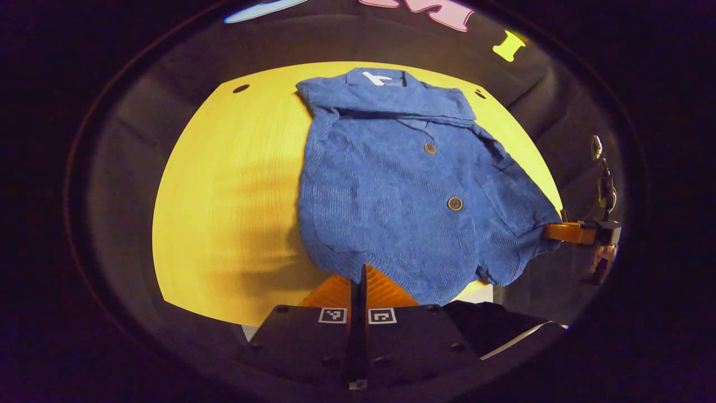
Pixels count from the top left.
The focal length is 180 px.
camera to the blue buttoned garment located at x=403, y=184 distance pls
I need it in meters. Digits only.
0.245

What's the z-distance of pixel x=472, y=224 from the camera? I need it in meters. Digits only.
0.218

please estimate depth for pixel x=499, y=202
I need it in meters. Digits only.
0.236

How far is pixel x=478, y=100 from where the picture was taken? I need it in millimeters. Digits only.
409

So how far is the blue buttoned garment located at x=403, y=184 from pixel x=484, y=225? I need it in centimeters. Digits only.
14.7

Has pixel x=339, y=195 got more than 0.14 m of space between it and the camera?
yes

